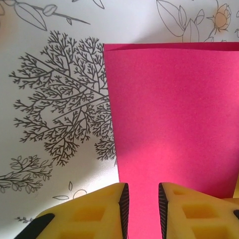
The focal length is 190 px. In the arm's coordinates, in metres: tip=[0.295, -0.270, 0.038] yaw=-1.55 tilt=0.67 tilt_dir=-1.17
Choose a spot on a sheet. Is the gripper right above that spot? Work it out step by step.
Sheet: at (183, 114)
Spot straight below the gripper: (120, 173)
Error right in the image ≈ 0.030 m
Error up in the image ≈ 0.033 m
Image right, in the arm's axes = (cos(yaw), sin(yaw)) = (cos(-1.55), sin(-1.55)) = (0.021, -1.000)
Image up, in the arm's axes = (-sin(yaw), cos(yaw)) = (1.000, 0.021)
Move = error right × image right + error up × image up = 0.030 × (0.021, -1.000) + 0.033 × (1.000, 0.021) = (0.034, -0.029) m
Goal = tip + move = (0.295, -0.270) + (0.034, -0.029) = (0.329, -0.299) m
Length of the move = √(0.034² + (-0.029)²) = 0.045 m
Lined up (within 0.02 m)? 0.045 ≥ 0.02, so no
